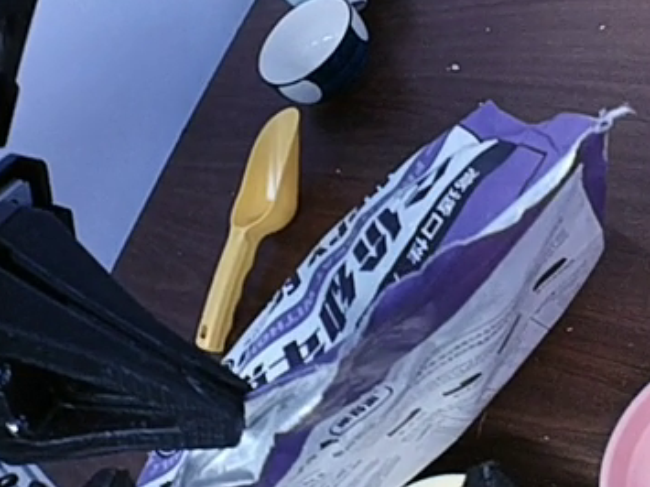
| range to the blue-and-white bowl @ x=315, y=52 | 57.3 cm |
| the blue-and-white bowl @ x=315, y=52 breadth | 10.2 cm |
